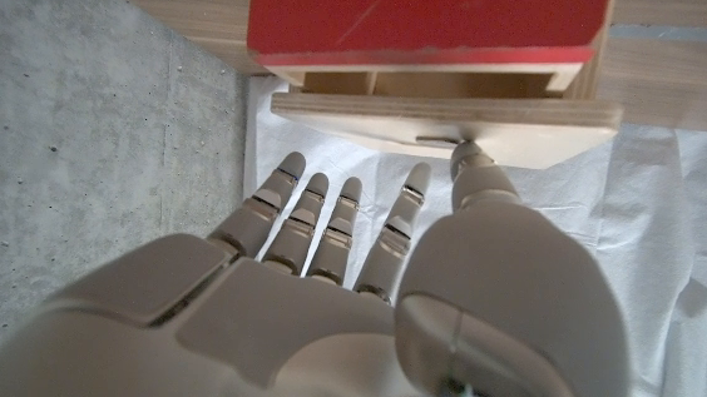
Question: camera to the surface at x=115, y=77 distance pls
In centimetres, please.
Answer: About 32.2 centimetres from the camera.

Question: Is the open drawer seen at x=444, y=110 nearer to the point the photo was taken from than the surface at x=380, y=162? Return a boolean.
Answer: True

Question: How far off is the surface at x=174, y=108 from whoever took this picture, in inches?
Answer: 15.7 inches.

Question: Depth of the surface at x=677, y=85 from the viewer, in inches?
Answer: It's roughly 11.5 inches from the lens.

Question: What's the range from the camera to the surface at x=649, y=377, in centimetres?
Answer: I'd estimate 44.9 centimetres.

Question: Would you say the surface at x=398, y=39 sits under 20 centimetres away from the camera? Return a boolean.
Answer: True

